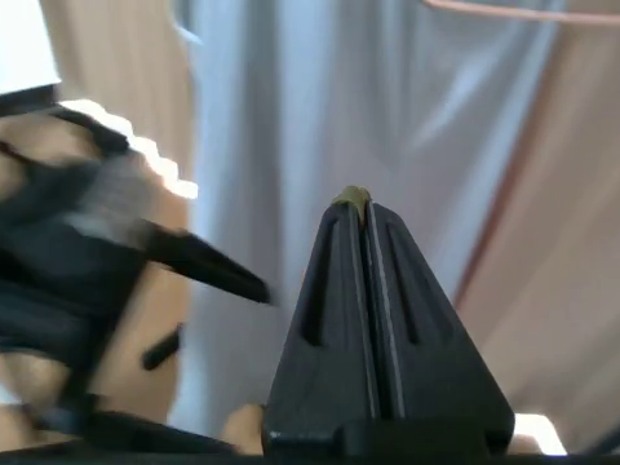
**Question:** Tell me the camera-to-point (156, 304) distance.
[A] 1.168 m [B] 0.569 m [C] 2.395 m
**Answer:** [A] 1.168 m

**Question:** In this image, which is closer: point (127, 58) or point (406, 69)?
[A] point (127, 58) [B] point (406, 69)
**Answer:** [B] point (406, 69)

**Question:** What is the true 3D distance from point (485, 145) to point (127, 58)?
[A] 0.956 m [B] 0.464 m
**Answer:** [A] 0.956 m

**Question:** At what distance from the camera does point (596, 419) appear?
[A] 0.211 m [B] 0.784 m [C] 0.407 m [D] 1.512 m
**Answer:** [B] 0.784 m

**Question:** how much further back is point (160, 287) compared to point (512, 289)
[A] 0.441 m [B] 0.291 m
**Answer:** [A] 0.441 m

